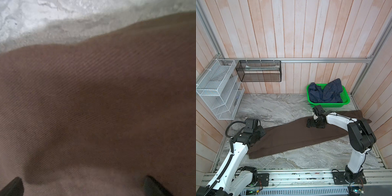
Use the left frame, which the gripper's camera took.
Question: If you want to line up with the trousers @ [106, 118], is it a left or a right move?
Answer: right

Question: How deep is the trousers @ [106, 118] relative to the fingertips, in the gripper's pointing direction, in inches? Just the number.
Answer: 0.8

